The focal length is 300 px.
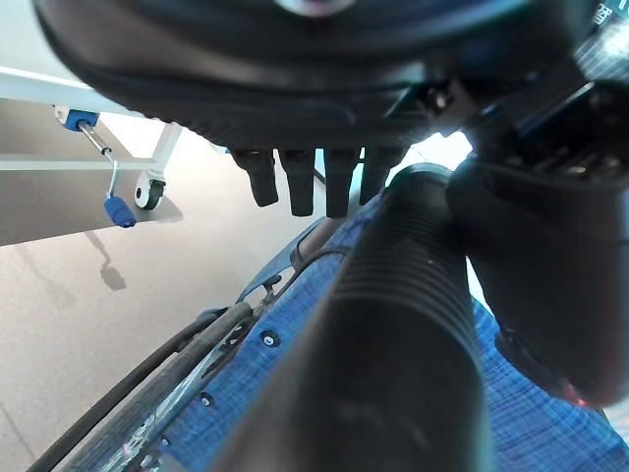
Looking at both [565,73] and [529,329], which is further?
[529,329]

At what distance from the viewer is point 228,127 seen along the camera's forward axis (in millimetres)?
68

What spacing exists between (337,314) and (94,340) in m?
0.711

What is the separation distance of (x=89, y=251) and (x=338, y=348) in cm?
83.5

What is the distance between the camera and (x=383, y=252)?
68 mm

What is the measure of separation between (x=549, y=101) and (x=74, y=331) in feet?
2.481

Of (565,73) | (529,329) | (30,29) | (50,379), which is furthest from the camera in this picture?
(50,379)

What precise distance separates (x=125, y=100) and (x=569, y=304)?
3.89 inches

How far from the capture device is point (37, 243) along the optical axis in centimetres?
62.3

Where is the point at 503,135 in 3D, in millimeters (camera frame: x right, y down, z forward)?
(36, -23, 60)

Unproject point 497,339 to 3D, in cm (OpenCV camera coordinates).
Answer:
(4.9, 2.7, 8.6)

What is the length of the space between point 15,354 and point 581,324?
738 millimetres

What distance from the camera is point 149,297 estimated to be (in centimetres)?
70.8

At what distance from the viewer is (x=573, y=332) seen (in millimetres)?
65

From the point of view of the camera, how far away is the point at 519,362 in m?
0.082

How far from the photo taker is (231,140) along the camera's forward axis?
0.245ft

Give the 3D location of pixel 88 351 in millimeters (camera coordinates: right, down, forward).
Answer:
(-449, 196, 560)

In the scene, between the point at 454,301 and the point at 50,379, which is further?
the point at 50,379

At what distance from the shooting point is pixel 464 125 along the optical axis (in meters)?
0.062

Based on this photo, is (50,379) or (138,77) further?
(50,379)

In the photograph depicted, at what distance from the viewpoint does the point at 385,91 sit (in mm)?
57

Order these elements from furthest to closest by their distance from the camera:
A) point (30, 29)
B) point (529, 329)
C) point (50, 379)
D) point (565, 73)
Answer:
point (50, 379), point (30, 29), point (529, 329), point (565, 73)
